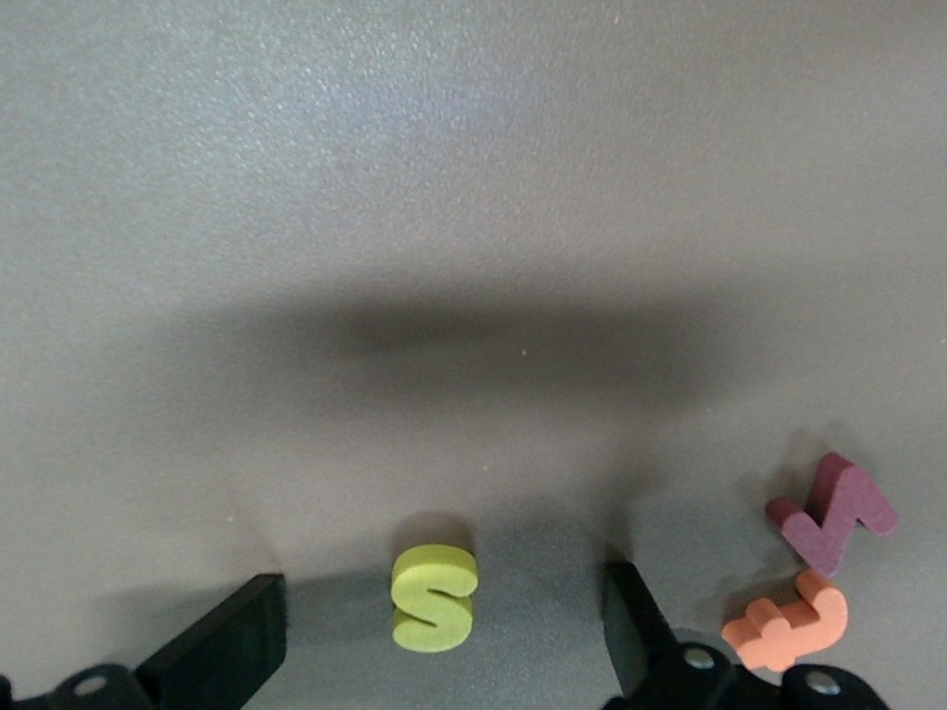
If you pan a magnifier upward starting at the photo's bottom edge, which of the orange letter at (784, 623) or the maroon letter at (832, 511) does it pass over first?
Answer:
the orange letter
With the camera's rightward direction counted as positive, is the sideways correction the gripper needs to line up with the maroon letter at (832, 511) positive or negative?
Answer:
positive
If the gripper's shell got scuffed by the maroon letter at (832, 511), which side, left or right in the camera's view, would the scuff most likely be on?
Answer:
right
